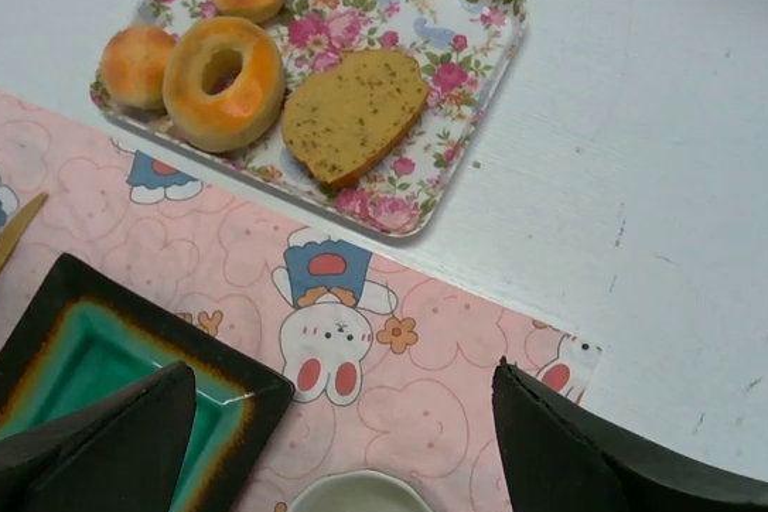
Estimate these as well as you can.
Question: Should the TCP slide left or right to align with the round bun seen at [219, 119]?
Answer: My answer: left.

Question: The plate seen at [88, 335]: left or right of the hand?
Answer: left

Question: closer to the fingers: the slice seen at [348, 115] or the floral tray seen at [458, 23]
Answer: Pretty sure it's the slice.

Question: distance camera the round bun seen at [219, 119]
Roughly is fine.
Answer: Close to 390 mm.

